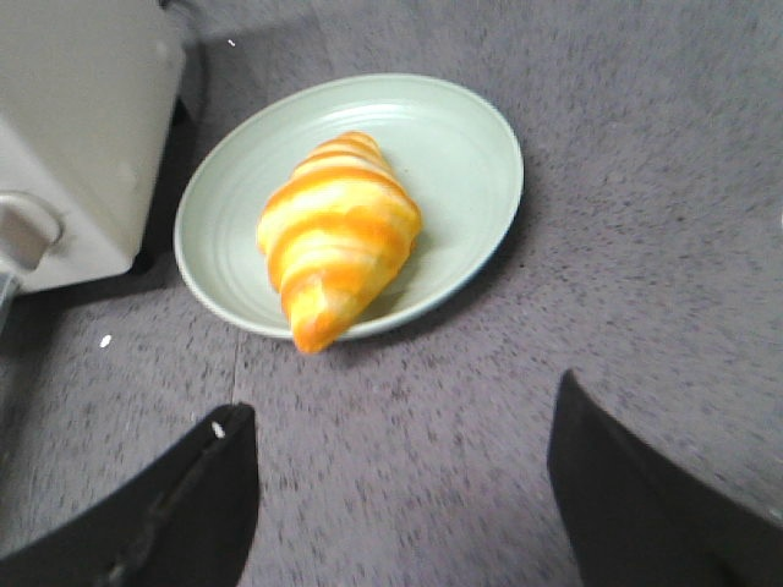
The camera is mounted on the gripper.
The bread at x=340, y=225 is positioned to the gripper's left.
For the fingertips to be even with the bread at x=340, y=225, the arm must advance 17 centimeters.
